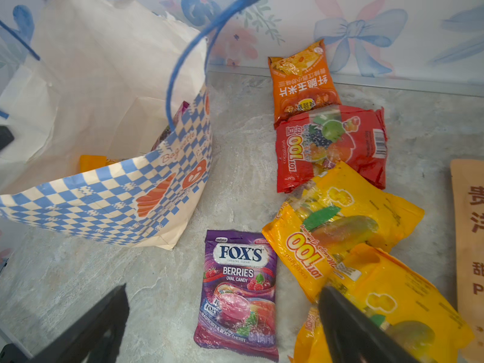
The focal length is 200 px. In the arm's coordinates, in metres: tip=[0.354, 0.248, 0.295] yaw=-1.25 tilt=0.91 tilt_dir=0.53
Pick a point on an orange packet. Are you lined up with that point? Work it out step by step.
Orange packet: at (302, 82)
Going straight down, the gripper lands at: (268, 284)
Error right in the image ~ 0.093 m
Error up in the image ~ 0.344 m
Image right, in the arm's axes = (cos(yaw), sin(yaw)) = (cos(-1.25), sin(-1.25)) = (0.315, -0.949)
Image up, in the arm's axes = (-sin(yaw), cos(yaw)) = (0.949, 0.315)
Move = error right * image right + error up * image up = 0.093 * (0.315, -0.949) + 0.344 * (0.949, 0.315) = (0.356, 0.020) m
New position = tip + move = (0.354, 0.248) + (0.356, 0.020) = (0.710, 0.268) m
Length of the move = sqrt(0.356**2 + 0.020**2) = 0.357 m
Lined up (within 0.02 m)? 0.357 >= 0.02, so no
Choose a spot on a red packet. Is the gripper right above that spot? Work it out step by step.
Red packet: at (329, 147)
Going straight down, the gripper lands at: (268, 284)
Error right in the image ~ 0.117 m
Error up in the image ~ 0.195 m
Image right, in the arm's axes = (cos(yaw), sin(yaw)) = (cos(-1.25), sin(-1.25)) = (0.315, -0.949)
Image up, in the arm's axes = (-sin(yaw), cos(yaw)) = (0.949, 0.315)
Move = error right * image right + error up * image up = 0.117 * (0.315, -0.949) + 0.195 * (0.949, 0.315) = (0.222, -0.050) m
New position = tip + move = (0.354, 0.248) + (0.222, -0.050) = (0.576, 0.198) m
Length of the move = sqrt(0.222**2 + (-0.050)**2) = 0.228 m
Lined up (within 0.02 m)? 0.228 >= 0.02, so no
